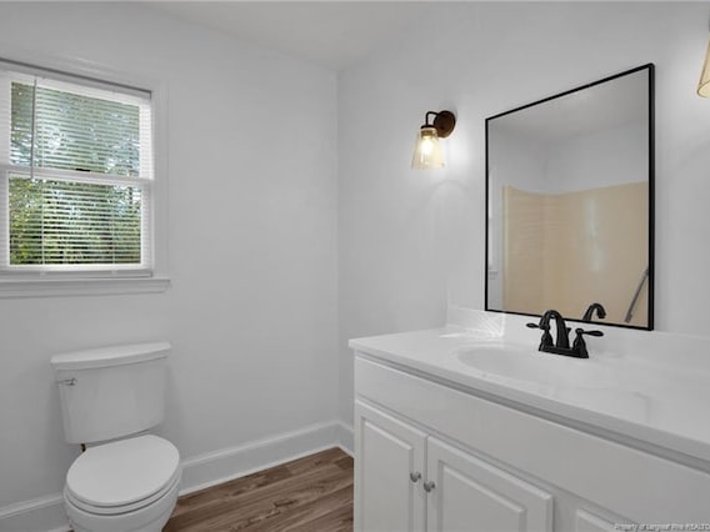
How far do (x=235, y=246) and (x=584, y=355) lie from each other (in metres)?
1.77

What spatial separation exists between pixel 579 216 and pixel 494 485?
0.95 metres

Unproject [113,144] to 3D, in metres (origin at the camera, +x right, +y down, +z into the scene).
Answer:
(-1.19, -0.60, 1.96)

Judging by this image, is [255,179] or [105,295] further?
[255,179]

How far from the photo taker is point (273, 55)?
2.42m

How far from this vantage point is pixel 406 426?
53.7 inches

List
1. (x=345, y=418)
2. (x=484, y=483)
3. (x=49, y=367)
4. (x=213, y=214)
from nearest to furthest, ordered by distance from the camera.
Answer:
(x=484, y=483)
(x=49, y=367)
(x=213, y=214)
(x=345, y=418)

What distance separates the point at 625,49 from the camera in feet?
4.34

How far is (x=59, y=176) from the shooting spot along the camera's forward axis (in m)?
1.81

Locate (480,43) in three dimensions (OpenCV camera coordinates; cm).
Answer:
(55, -98, 178)

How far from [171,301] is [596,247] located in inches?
76.5

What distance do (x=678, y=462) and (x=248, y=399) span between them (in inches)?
80.8

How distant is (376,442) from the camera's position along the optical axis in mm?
1486

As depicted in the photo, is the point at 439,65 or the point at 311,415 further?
the point at 311,415

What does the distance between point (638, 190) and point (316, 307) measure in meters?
1.82

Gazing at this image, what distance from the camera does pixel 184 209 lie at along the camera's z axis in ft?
6.96

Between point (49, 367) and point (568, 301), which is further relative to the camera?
point (49, 367)

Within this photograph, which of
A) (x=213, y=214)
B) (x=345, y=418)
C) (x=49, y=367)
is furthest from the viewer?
(x=345, y=418)

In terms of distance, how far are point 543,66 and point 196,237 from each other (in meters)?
1.80

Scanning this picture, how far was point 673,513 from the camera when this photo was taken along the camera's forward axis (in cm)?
76

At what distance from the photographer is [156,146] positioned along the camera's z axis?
204 cm

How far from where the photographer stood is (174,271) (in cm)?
210

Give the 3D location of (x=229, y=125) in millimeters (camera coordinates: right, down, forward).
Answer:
(-713, -797, 2268)
